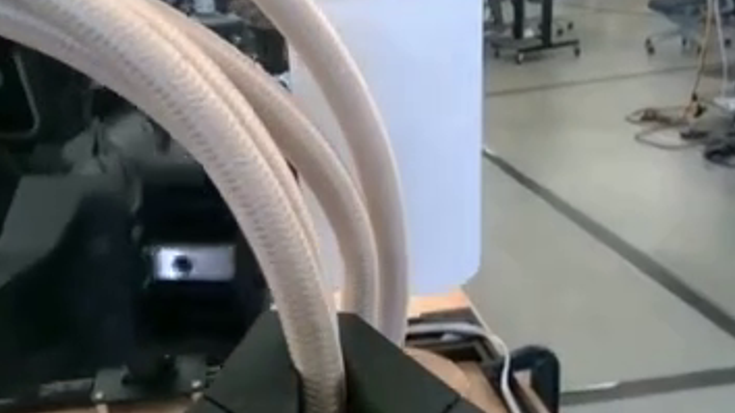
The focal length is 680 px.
Query: How far does the spot at (677, 92) lie from the point of view of this shot?
Result: roughly 5.10 m
Query: Say the depth of the spot at (669, 169).
Result: roughly 3.83 m
Query: Does the spot at (717, 347) or the spot at (617, 44) sit farther from the camera?
Result: the spot at (617, 44)
Query: Does the spot at (507, 150) lie beyond 2 m of the camera? Answer yes or no.
Result: yes
Query: What's the depth of the spot at (588, 13) in this frame?
Result: roughly 6.18 m
Query: camera to the spot at (652, 312) distance pls
Result: roughly 2.50 m
